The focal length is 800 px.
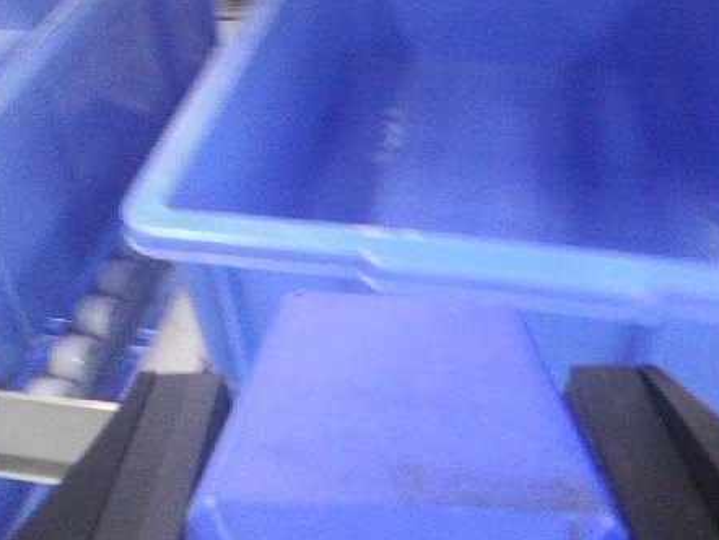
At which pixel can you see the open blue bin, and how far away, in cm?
[527, 267], 34.2 cm

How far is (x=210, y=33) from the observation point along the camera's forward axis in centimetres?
80.2

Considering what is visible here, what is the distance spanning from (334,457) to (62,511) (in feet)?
0.086

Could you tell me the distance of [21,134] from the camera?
0.488 m

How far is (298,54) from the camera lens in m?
0.562

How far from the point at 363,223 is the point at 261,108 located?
0.317 feet

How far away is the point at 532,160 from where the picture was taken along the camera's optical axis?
0.641 m

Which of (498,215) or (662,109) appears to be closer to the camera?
(498,215)

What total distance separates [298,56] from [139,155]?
0.180m

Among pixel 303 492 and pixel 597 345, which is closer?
pixel 303 492

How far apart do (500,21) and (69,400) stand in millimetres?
490

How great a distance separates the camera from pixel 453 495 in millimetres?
77

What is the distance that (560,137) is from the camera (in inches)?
26.75

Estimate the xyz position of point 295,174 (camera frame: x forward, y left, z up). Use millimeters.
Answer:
(569, 45, 68)

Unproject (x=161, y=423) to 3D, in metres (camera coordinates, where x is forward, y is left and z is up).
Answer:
(0.095, 0.022, -0.017)

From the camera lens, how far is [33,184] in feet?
1.695

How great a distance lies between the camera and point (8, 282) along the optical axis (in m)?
0.507

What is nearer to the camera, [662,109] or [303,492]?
[303,492]
